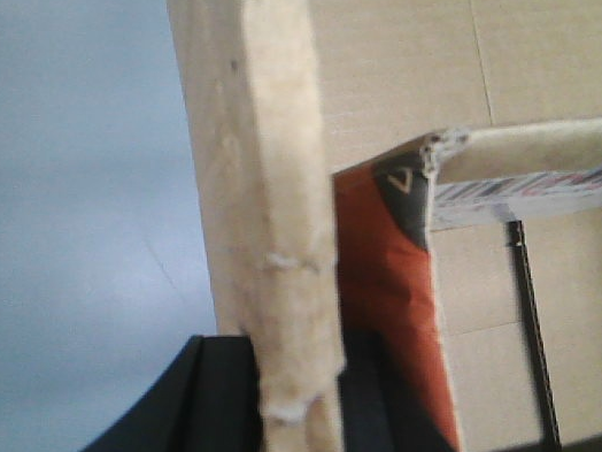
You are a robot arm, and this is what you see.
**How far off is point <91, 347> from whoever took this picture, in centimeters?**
About 105.1 cm

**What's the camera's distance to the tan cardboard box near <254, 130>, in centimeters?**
About 9.1 cm

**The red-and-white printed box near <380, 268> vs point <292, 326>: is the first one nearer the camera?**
No

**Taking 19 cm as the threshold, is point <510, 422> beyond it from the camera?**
Yes

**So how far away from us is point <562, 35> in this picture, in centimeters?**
About 31.1 cm

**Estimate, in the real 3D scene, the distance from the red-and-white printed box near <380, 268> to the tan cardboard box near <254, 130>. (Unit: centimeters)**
About 4.6 cm

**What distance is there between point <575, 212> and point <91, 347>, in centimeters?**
About 94.2 cm

